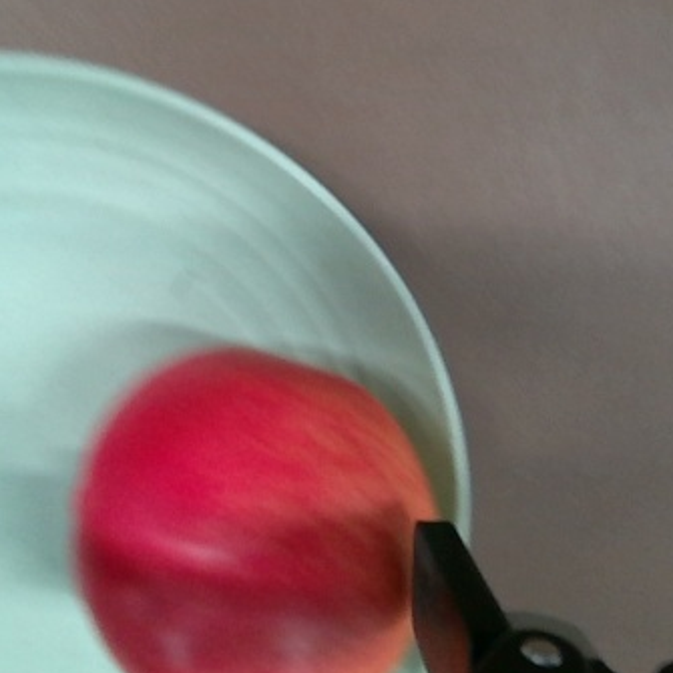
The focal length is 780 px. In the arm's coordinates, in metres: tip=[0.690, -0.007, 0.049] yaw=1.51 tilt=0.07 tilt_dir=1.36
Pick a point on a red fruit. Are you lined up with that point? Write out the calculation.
Red fruit: pixel (252, 497)
Where the gripper would land: (190, 537)
Error right in the picture ≈ 0.012 m
Error up in the picture ≈ 0.015 m
Picture right, in the arm's axes = (cos(yaw), sin(yaw)) = (cos(1.51), sin(1.51)) = (0.061, 0.998)
Picture up, in the arm's axes = (-sin(yaw), cos(yaw)) = (-0.998, 0.061)
Move = error right × picture right + error up × picture up = 0.012 × (0.061, 0.998) + 0.015 × (-0.998, 0.061) = (-0.014, 0.013) m
Goal = tip + move = (0.690, -0.007) + (-0.014, 0.013) = (0.676, 0.006) m
Length of the move = √((-0.014)² + 0.013²) = 0.019 m
Lined up (within 0.02 m)? 0.019 < 0.02, so yes
